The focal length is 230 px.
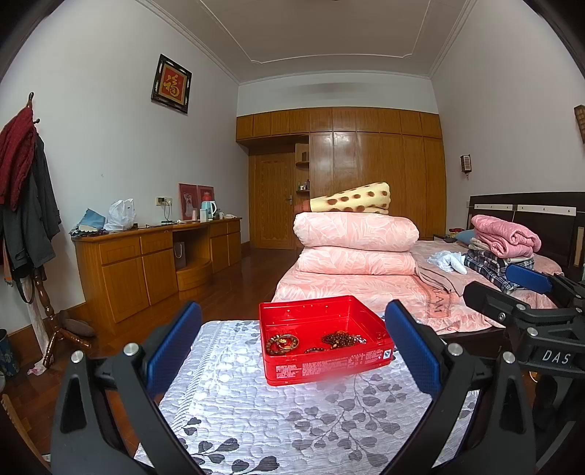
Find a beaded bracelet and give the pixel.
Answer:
(282, 344)

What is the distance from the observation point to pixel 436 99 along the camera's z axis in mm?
2842

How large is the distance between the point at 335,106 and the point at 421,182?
6.346 feet

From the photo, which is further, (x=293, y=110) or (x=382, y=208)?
(x=293, y=110)

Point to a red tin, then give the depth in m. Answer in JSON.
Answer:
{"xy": [322, 369], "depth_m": 0.336}

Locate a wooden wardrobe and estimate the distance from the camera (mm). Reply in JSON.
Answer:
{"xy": [377, 175], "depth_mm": 3337}

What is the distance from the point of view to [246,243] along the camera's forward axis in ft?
14.058

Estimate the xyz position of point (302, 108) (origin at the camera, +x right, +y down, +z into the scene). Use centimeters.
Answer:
(14.6, -229.7, 344.2)

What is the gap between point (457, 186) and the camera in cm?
268.2

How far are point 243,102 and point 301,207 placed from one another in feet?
11.801

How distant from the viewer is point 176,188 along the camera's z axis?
2.364 metres

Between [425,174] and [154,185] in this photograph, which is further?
[425,174]

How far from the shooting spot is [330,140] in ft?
11.192

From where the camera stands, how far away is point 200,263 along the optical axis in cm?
215.6

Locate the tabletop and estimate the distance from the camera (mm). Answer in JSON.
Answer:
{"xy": [293, 420], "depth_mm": 249}

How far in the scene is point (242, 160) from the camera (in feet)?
13.481

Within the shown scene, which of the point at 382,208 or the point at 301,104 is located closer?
the point at 382,208

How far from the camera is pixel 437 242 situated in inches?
84.60

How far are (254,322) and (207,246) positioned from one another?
1.992 m

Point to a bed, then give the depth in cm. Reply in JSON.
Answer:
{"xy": [366, 289], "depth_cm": 95.8}

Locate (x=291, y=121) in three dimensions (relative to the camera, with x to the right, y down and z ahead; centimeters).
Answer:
(-5.1, -204.2, 350.7)

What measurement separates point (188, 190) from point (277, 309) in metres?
2.532
